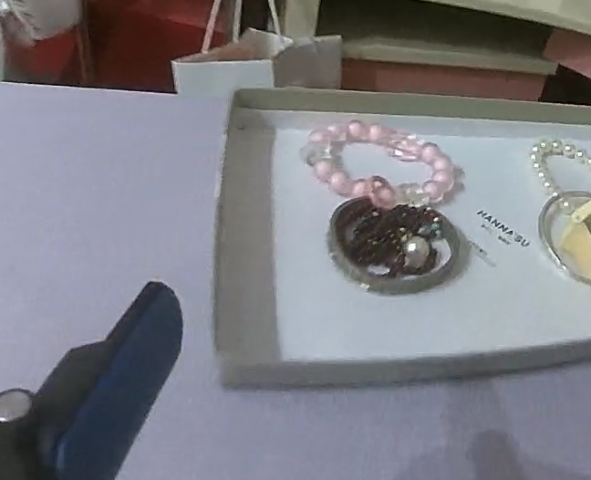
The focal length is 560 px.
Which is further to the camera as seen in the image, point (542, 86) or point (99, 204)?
point (542, 86)

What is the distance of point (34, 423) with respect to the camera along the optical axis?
0.076 metres

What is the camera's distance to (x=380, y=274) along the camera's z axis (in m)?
0.274

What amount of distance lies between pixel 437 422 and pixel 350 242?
4.00 inches

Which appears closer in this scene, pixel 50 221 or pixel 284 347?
pixel 284 347

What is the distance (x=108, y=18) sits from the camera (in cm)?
60.5

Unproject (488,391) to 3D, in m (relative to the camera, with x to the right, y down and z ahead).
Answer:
(0.082, 0.070, 0.233)

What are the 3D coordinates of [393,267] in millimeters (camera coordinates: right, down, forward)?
(48, 14, 273)

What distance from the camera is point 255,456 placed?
21.1 centimetres

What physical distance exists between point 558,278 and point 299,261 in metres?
0.138

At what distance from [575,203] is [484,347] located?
0.132m

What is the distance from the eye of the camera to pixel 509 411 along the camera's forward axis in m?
0.226

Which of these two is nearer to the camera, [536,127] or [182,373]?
[182,373]

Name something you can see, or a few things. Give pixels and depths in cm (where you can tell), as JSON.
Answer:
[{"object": "shallow grey tray", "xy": [257, 369], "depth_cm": 21.6}, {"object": "white pearl bracelet", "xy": [572, 163]}, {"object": "silver ring bangle", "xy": [554, 232]}, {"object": "pink bead bracelet", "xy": [385, 163]}]

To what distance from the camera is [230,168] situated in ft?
1.053

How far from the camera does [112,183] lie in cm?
31.1

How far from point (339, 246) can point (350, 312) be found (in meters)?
0.034

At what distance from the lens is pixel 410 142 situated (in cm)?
34.3
